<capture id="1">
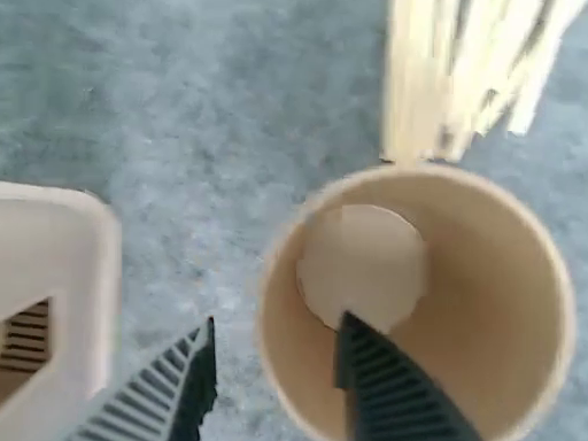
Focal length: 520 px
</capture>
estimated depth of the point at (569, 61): 18.9 cm
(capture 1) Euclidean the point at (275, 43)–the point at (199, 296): 9.5 cm
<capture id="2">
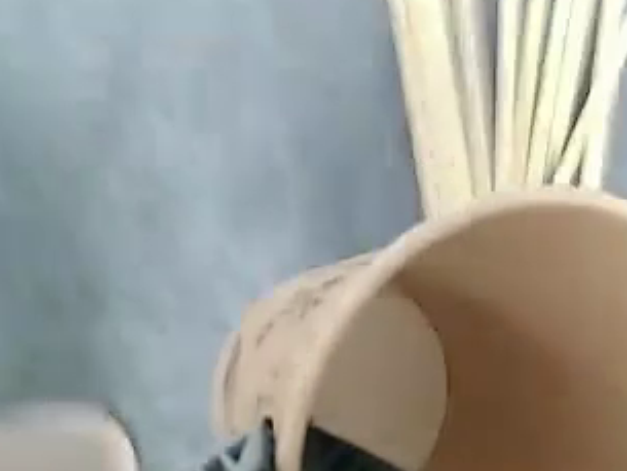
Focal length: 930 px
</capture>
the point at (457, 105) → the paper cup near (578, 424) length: 12.1 cm
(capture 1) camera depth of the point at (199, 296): 19.3 cm
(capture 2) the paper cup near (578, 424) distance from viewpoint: 17.7 cm
